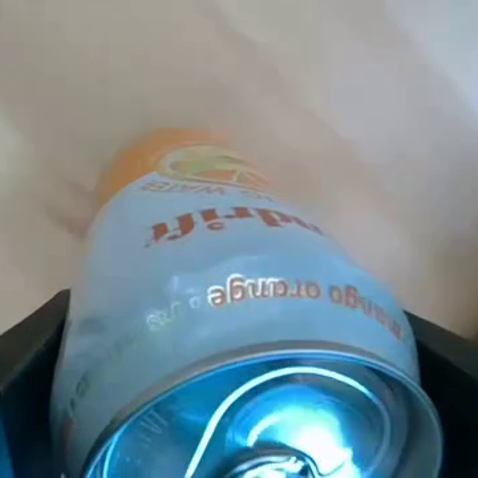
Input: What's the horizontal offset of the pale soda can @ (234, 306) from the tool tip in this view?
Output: left: 5 mm
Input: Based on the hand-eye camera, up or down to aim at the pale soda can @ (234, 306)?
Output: up
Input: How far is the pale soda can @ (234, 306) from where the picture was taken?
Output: 63 mm
